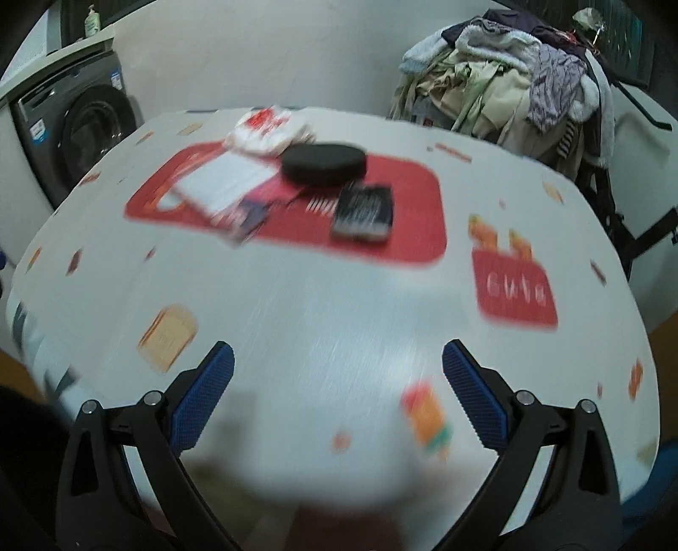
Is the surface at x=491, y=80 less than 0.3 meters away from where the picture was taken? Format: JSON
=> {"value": false}
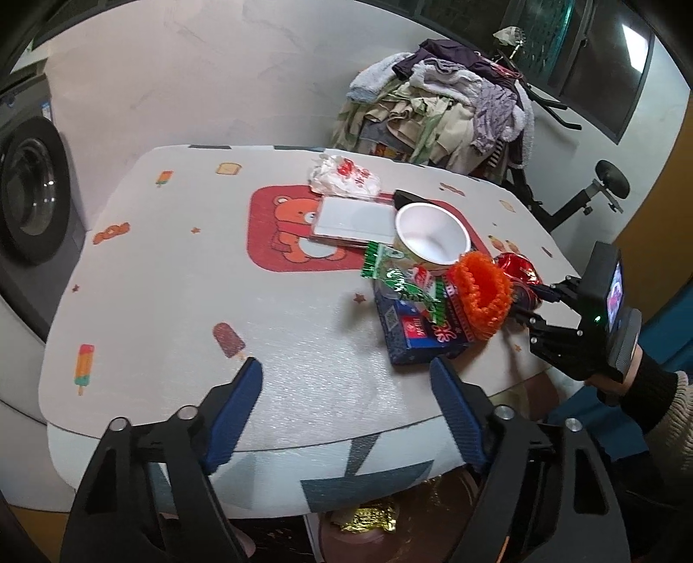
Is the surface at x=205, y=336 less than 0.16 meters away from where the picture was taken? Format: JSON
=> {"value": false}
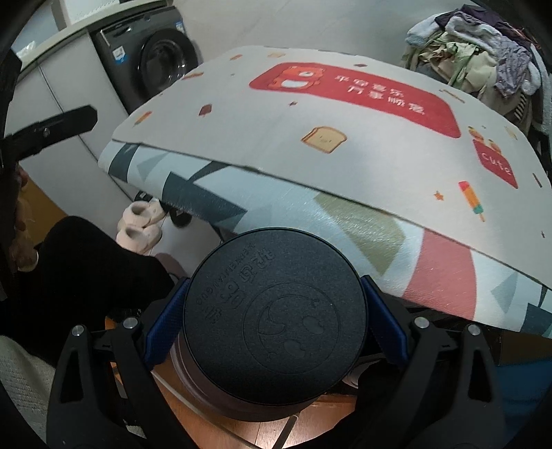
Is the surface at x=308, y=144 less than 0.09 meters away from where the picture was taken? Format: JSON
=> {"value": false}
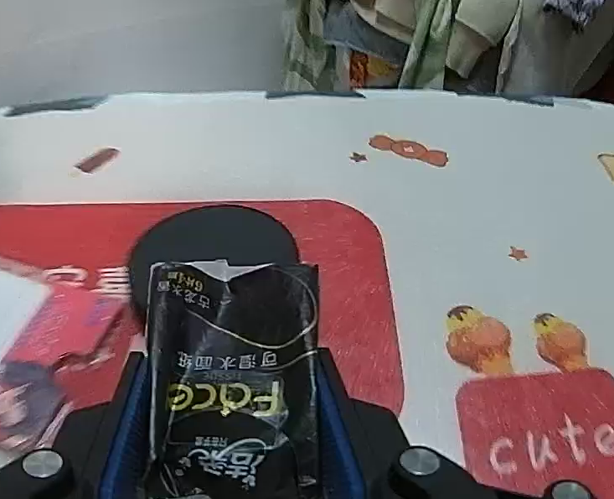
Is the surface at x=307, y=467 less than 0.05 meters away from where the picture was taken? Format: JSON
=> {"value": false}
